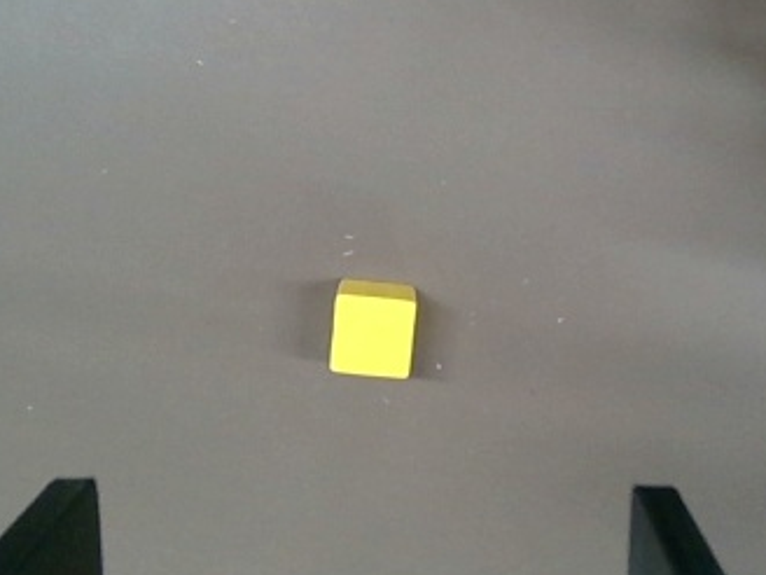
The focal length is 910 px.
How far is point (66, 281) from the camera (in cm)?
60.0
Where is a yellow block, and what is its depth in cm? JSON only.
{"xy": [372, 314], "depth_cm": 55.3}
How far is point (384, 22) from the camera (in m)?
0.586
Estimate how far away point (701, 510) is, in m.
0.616
